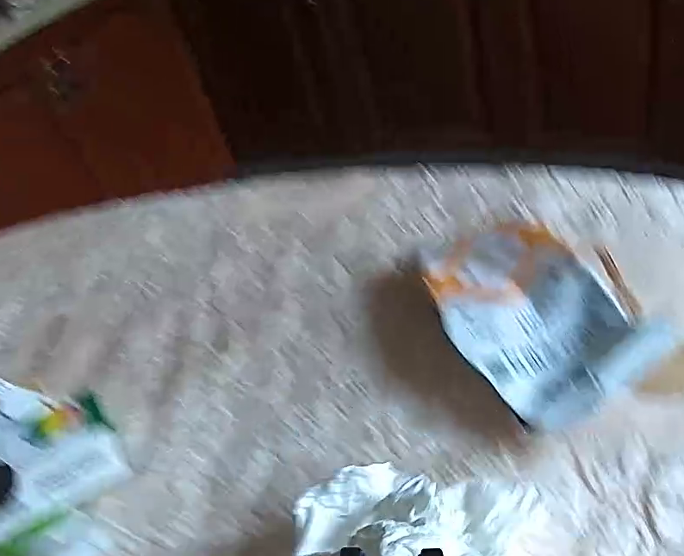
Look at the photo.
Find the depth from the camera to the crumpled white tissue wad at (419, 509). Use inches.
5.7 inches

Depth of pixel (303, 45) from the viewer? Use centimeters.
127.1 centimeters

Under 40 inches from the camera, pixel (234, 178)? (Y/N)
N

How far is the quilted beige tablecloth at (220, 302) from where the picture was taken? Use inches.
12.7 inches

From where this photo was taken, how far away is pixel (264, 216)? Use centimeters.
38.8 centimeters

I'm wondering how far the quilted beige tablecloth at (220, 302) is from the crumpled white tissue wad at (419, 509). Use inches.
8.3 inches

